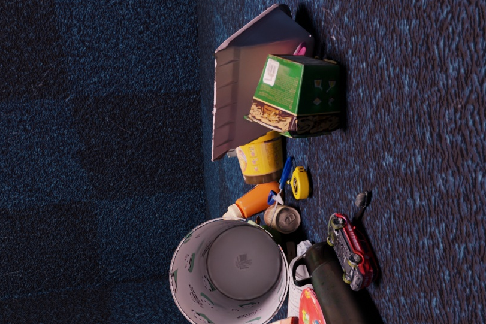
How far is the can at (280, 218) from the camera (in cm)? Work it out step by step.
Endpoints: (263, 218), (300, 218)
Actual size: about 8.1 cm
Apparent size = 300 - 263 = 37 px
Focal length: about 550 px
Distance from the camera = focal length * actual size / apparent size = 550 * 8.1 / 37 = 120.4 cm
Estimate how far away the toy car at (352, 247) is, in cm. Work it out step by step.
Endpoints: (334, 213), (366, 288)
Actual size: about 11.7 cm
Apparent size = sqrt((366 - 334)^2 + (288 - 213)^2) = 82 px
Distance from the camera = focal length * actual size / apparent size = 550 * 11.7 / 82 = 78.5 cm
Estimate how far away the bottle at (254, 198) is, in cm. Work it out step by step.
Endpoints: (225, 219), (276, 181)
Actual size: about 14.7 cm
Apparent size = sqrt((276 - 225)^2 + (219 - 181)^2) = 64 px
Distance from the camera = focal length * actual size / apparent size = 550 * 14.7 / 64 = 126.3 cm
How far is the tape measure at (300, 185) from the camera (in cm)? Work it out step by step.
Endpoints: (297, 166), (303, 199)
Actual size: about 6.5 cm
Apparent size = sqrt((303 - 297)^2 + (199 - 166)^2) = 34 px
Distance from the camera = focal length * actual size / apparent size = 550 * 6.5 / 34 = 105.1 cm
